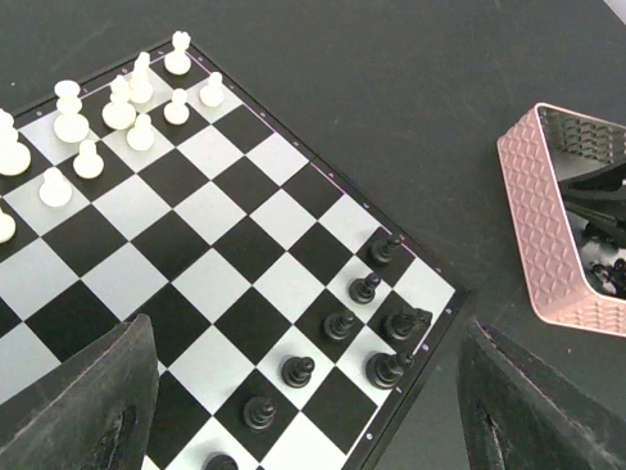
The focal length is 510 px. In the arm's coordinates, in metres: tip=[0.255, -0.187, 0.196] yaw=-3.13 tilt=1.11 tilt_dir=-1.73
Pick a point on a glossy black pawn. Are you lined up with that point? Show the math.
Glossy black pawn: at (385, 367)
Going straight down, the gripper lands at: (188, 464)
Gap right in the image ≈ 0.097 m
Gap up in the image ≈ 0.050 m
Image right, in the arm's axes = (cos(yaw), sin(yaw)) = (cos(-3.13), sin(-3.13)) = (-1.000, -0.012)
Image up, in the arm's axes = (-sin(yaw), cos(yaw)) = (0.012, -1.000)
Move = gap right * image right + gap up * image up = 0.097 * (-1.000, -0.012) + 0.050 * (0.012, -1.000) = (-0.096, -0.051) m
Goal = tip + move = (0.255, -0.187) + (-0.096, -0.051) = (0.159, -0.238) m
Distance to move = sqrt((-0.096)^2 + (-0.051)^2) = 0.109 m
Lined up (within 0.02 m)? 0.109 >= 0.02, so no
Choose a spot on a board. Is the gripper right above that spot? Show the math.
Board: at (225, 233)
Going straight down, the gripper lands at: (188, 464)
Gap right in the image ≈ 0.003 m
Gap up in the image ≈ 0.120 m
Image right, in the arm's axes = (cos(yaw), sin(yaw)) = (cos(-3.13), sin(-3.13)) = (-1.000, -0.012)
Image up, in the arm's axes = (-sin(yaw), cos(yaw)) = (0.012, -1.000)
Move = gap right * image right + gap up * image up = 0.003 * (-1.000, -0.012) + 0.120 * (0.012, -1.000) = (-0.002, -0.120) m
Goal = tip + move = (0.255, -0.187) + (-0.002, -0.120) = (0.253, -0.307) m
Distance to move = sqrt((-0.002)^2 + (-0.120)^2) = 0.120 m
Lined up (within 0.02 m)? 0.120 >= 0.02, so no
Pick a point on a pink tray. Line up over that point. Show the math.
Pink tray: at (565, 299)
Going straight down, the gripper lands at: (188, 464)
Gap right in the image ≈ 0.228 m
Gap up in the image ≈ 0.104 m
Image right, in the arm's axes = (cos(yaw), sin(yaw)) = (cos(-3.13), sin(-3.13)) = (-1.000, -0.012)
Image up, in the arm's axes = (-sin(yaw), cos(yaw)) = (0.012, -1.000)
Move = gap right * image right + gap up * image up = 0.228 * (-1.000, -0.012) + 0.104 * (0.012, -1.000) = (-0.227, -0.107) m
Goal = tip + move = (0.255, -0.187) + (-0.227, -0.107) = (0.028, -0.294) m
Distance to move = sqrt((-0.227)^2 + (-0.107)^2) = 0.251 m
Lined up before the move (within 0.02 m)? 0.251 >= 0.02, so no
